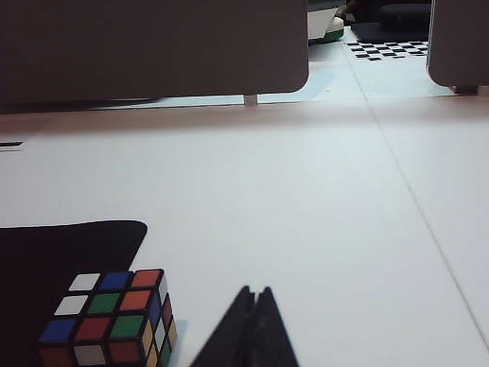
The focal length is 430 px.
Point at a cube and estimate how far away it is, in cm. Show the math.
Location: (113, 317)
Opposite edges: (50, 317), (173, 317)
Apparent size = 173 - 50 = 123 px
Real size ≈ 7.4 cm
Distance from the camera = focal length * real size / apparent size = 430 * 7.4 / 123 = 25.9 cm
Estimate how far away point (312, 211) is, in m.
0.438
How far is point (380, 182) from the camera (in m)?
0.487
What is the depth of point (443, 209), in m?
0.432
